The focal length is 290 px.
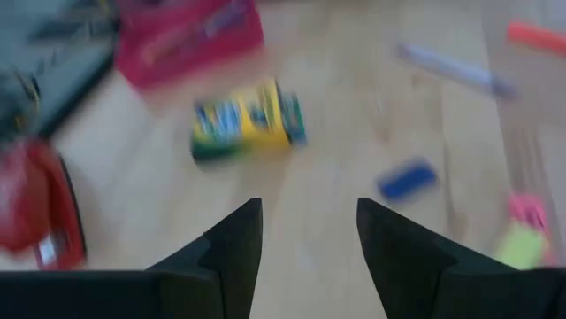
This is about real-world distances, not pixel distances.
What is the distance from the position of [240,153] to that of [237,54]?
0.18 m

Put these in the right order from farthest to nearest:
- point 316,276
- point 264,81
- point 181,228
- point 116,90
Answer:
point 116,90
point 264,81
point 181,228
point 316,276

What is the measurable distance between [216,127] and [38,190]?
17.6 cm

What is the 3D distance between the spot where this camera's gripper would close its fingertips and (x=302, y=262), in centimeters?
12.6

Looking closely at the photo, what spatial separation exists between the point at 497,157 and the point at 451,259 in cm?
22.4

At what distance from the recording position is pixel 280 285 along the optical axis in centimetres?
21.5

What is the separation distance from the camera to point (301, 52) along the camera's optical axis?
1.229 feet

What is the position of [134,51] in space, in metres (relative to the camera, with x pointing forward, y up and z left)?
(0.445, 0.172, 0.236)

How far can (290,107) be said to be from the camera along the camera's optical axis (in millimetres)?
313

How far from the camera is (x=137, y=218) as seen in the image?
0.28 metres

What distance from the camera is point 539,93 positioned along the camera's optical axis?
26.1 centimetres

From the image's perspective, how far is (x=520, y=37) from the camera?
0.30 meters

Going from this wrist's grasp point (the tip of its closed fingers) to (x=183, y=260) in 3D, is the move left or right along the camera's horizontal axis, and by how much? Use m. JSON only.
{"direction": "left", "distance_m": 0.032}

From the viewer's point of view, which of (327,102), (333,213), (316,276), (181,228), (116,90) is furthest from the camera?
(116,90)

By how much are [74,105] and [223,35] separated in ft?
0.78

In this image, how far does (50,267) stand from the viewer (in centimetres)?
25.9

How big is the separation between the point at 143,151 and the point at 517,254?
1.167 feet

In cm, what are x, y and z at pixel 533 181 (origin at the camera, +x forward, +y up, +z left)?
(21.7, -1.5, -19.1)

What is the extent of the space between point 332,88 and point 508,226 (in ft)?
0.68

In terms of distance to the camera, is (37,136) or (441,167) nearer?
(441,167)

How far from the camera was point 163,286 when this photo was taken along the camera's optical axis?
0.04 m

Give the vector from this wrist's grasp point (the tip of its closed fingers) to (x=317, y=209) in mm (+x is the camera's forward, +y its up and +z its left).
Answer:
(134, -21, -18)

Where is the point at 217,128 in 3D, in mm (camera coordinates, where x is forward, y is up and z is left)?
(290, 33, 69)

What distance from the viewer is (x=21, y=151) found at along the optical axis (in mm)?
299

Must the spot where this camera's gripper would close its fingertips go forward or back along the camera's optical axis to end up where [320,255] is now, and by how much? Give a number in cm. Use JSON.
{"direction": "forward", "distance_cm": 11.2}

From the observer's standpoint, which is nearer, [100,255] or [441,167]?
[441,167]

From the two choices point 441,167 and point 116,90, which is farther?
point 116,90
